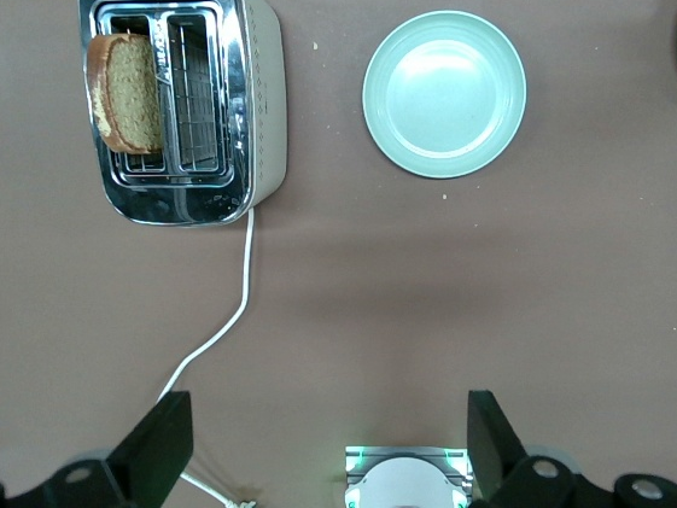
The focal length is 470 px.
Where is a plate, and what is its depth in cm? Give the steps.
Location: (444, 88)
Edge pixels: (444, 11), (444, 177)
Size in pixels = 177 - 11 = 166 px
Actual size ≈ 19.9 cm
Distance from the camera = focal length * actual size / size in pixels = 470 * 19.9 / 166 = 56.3 cm
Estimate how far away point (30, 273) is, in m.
0.670
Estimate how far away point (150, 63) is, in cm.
44.2
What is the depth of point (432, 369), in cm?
68.1
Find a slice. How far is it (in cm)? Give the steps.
Location: (120, 58)
Edge pixels: (116, 34), (131, 154)
Size in pixels = sqrt((131 - 116)^2 + (154 - 34)^2) = 121 px
Actual size ≈ 10.1 cm
Distance from the camera = focal length * actual size / size in pixels = 470 * 10.1 / 121 = 39.2 cm
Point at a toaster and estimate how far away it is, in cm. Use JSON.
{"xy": [214, 31], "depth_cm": 41.2}
